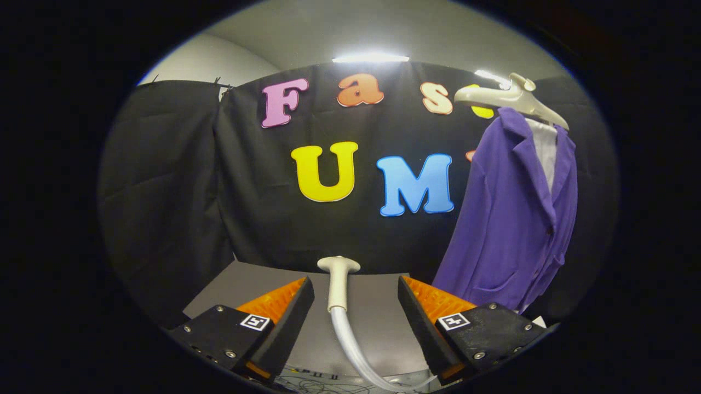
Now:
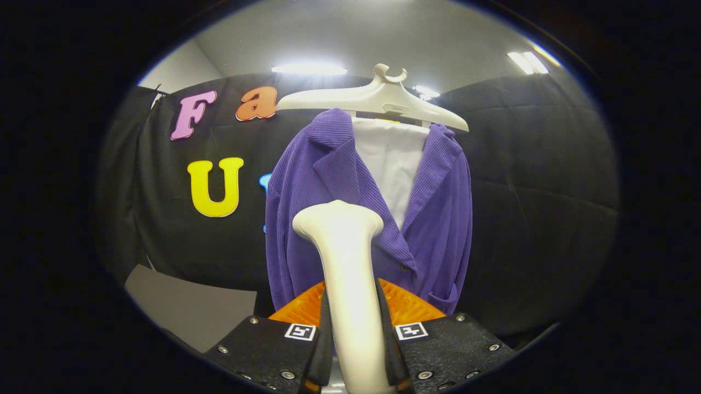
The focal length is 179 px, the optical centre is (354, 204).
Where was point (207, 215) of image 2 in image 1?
[317, 200]
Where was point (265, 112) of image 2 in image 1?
[372, 98]
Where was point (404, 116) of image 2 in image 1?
[541, 118]
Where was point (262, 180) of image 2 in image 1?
[379, 163]
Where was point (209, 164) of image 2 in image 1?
[318, 149]
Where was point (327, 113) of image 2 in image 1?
[504, 110]
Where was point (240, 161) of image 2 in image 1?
[354, 145]
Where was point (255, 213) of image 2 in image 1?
[374, 196]
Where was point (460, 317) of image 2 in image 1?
on the gripper
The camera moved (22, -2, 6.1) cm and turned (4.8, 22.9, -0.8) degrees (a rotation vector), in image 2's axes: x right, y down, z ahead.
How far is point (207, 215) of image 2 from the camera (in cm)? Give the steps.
Match in image 1: (317, 200)
Lens distortion: too large to triangulate
Estimated depth ≈ 64.7 cm
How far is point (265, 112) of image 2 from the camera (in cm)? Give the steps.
Match in image 1: (372, 98)
Lens distortion: too large to triangulate
Estimated depth ≈ 69.5 cm
